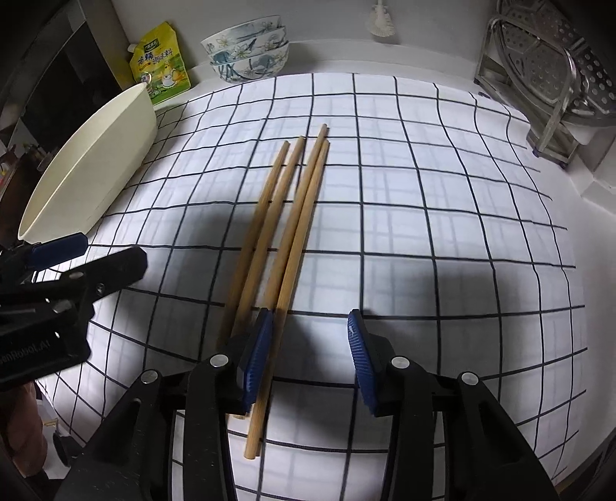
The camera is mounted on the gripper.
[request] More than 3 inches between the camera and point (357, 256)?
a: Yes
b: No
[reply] a
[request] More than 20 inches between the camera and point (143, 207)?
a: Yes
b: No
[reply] b
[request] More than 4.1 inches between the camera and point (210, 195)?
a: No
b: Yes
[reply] b
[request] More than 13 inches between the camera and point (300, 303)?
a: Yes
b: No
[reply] b
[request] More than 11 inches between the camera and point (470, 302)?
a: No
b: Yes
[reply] a
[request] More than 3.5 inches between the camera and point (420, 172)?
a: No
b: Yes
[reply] b
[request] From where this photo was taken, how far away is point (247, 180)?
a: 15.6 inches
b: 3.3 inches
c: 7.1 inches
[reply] c
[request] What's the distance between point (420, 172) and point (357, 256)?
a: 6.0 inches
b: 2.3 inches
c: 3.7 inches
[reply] c
